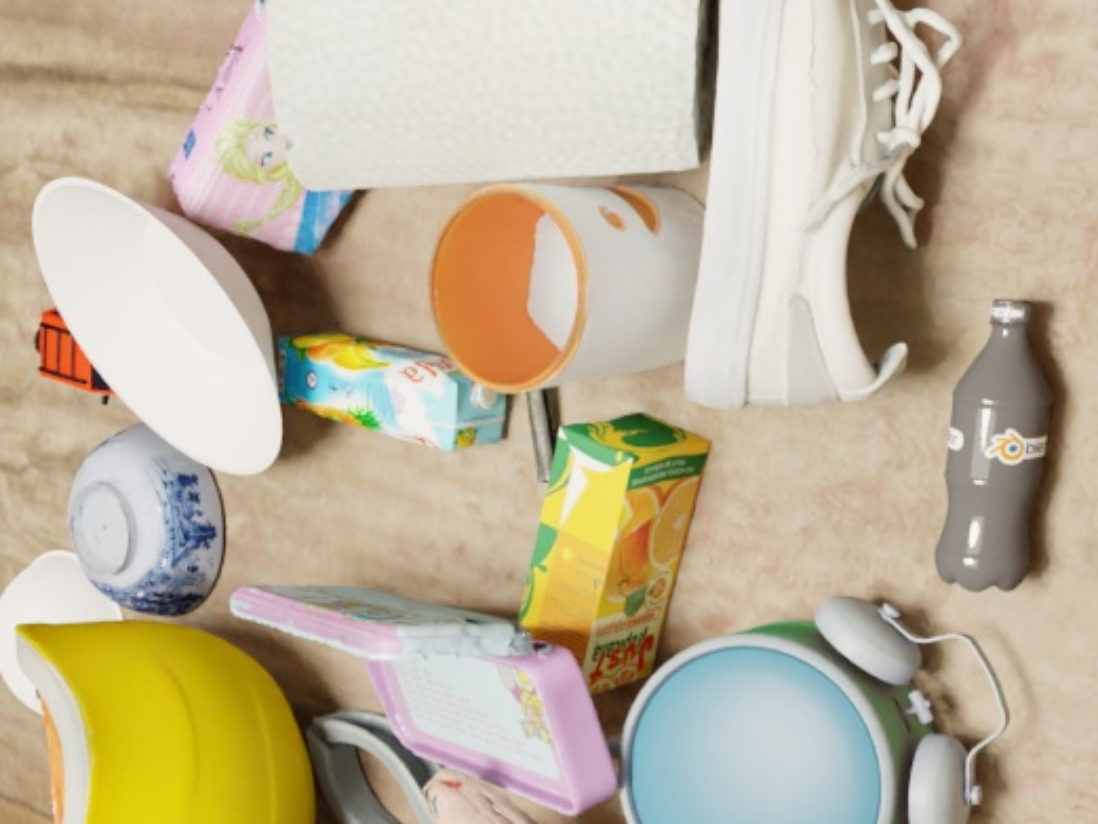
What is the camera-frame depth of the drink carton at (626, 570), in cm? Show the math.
Edges: (660, 419), (592, 691)
Real size across the view ≈ 12.5 cm
Size in pixels = √((660 − 592)² + (691 − 419)²) = 280 px
Focal length ≈ 1930 px
Depth = focal length × real size ÷ size in pixels = 1930 × 12.5 ÷ 280 = 86.2 cm
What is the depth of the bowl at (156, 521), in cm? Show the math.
Edges: (146, 426), (146, 615)
Real size across the view ≈ 10.7 cm
Size in pixels = 615 − 426 = 189 px
Depth = focal length × real size ÷ size in pixels = 1930 × 10.7 ÷ 189 = 109.3 cm
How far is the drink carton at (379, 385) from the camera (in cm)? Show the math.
Edges: (278, 356), (509, 414)
Real size across the view ≈ 11.6 cm
Size in pixels = √((509 − 278)² + (414 − 356)²) = 238 px
Depth = focal length × real size ÷ size in pixels = 1930 × 11.6 ÷ 238 = 94.1 cm
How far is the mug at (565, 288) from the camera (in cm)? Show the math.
Edges: (428, 288), (694, 288)
Real size across the view ≈ 11.2 cm
Size in pixels = 694 − 428 = 266 px
Depth = focal length × real size ÷ size in pixels = 1930 × 11.2 ÷ 266 = 81.3 cm
